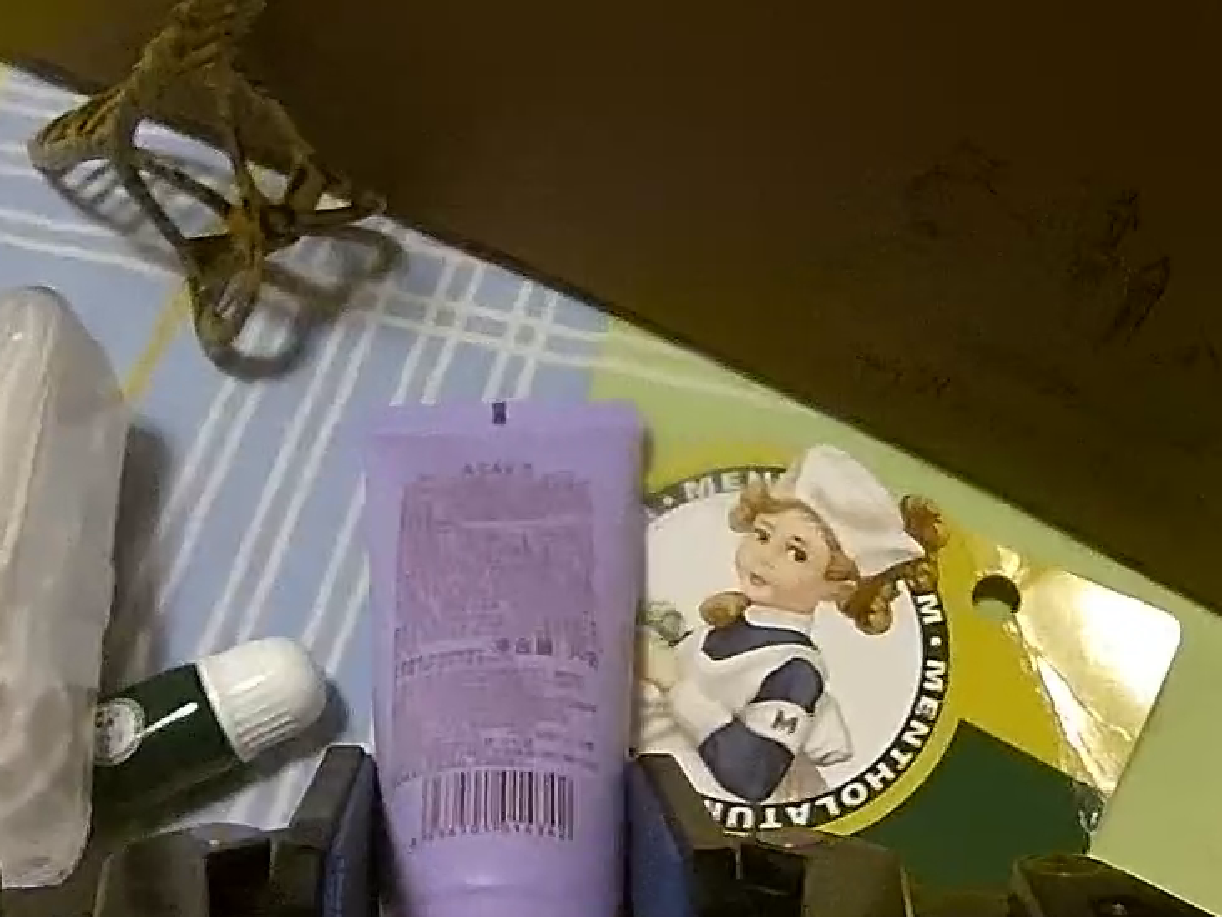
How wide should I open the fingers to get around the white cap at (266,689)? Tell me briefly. Around 15 millimeters across.
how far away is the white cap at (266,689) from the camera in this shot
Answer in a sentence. That's 164 millimeters.
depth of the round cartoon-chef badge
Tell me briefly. Estimated at 183 millimeters.
